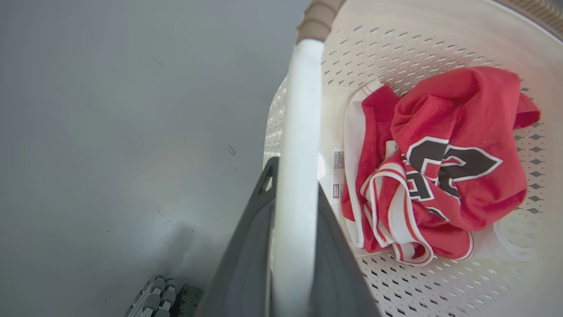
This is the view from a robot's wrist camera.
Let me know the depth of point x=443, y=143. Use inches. 6.1in.
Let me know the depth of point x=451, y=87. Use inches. 6.0in.
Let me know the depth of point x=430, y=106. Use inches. 6.1in.
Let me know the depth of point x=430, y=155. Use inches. 6.3in.
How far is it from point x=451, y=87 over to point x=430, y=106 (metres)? 0.021m.
